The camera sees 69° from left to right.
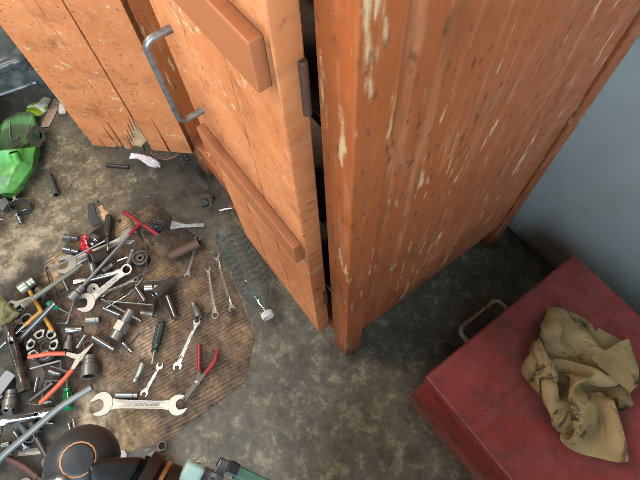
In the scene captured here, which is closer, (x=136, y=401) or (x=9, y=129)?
(x=136, y=401)

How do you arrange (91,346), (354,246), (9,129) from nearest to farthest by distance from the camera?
(354,246) < (91,346) < (9,129)

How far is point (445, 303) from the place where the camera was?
1.175 metres

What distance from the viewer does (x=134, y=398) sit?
3.615 ft

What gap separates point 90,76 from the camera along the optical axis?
3.380 ft

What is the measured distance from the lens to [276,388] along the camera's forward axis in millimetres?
1102

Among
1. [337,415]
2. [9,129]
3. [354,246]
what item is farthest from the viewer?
[9,129]

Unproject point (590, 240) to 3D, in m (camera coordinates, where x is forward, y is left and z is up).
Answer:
(1.035, -0.599, -0.001)

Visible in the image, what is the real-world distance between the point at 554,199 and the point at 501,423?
53.5cm

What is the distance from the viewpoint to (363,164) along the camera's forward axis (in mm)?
423

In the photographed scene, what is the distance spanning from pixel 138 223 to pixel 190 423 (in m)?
0.551

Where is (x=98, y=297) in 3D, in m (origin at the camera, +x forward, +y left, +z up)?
(1.206, 0.571, -0.148)

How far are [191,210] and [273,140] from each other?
36.31 inches

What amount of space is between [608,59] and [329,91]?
0.522 meters

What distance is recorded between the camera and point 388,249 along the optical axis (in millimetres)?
695

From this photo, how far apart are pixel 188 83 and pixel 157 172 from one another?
0.792 metres

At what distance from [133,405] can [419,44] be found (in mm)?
1044

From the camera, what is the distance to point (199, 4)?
363mm

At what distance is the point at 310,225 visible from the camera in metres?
0.587

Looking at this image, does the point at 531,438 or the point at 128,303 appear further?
the point at 128,303

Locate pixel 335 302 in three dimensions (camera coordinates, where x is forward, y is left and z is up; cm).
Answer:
(83.9, -2.8, -11.2)

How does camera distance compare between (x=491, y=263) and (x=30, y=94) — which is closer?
(x=491, y=263)

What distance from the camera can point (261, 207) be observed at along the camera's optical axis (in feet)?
2.162
